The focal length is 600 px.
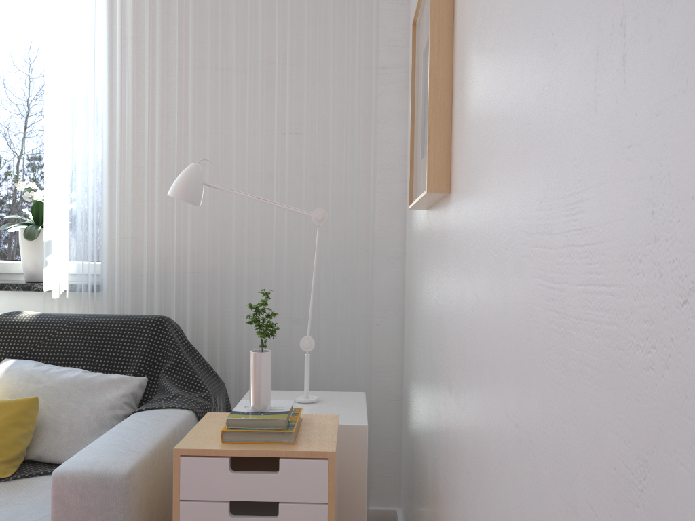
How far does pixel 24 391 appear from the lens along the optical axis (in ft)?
5.92

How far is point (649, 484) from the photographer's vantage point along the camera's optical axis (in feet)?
1.31

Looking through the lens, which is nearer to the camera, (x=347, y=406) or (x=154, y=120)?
(x=347, y=406)

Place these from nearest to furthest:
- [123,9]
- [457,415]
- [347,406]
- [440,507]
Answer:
[457,415]
[440,507]
[347,406]
[123,9]

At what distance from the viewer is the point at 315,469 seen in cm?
129

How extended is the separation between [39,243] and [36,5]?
1068mm

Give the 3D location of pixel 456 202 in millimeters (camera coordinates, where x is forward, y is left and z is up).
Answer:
(1186, -215, 135)

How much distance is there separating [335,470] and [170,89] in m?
1.63

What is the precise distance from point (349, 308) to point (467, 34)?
1.35m

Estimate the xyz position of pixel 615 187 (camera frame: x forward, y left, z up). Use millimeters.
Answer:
(459, -204, 64)

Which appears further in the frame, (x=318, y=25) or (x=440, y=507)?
(x=318, y=25)

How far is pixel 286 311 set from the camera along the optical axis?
233cm

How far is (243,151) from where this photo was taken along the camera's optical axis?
229cm

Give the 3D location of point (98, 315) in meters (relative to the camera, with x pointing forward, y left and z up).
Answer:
(2.10, 0.87, -0.16)

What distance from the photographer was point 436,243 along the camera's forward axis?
1.48 metres

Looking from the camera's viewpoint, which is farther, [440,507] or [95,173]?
[95,173]

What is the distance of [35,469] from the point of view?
1644mm

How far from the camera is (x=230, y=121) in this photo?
7.52 ft

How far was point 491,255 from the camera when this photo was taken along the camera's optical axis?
0.88m

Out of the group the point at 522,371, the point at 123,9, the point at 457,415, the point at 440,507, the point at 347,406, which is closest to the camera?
the point at 522,371

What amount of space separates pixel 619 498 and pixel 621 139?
267 millimetres

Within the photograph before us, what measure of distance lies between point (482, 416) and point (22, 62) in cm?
263

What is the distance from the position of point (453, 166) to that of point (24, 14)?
2.33m
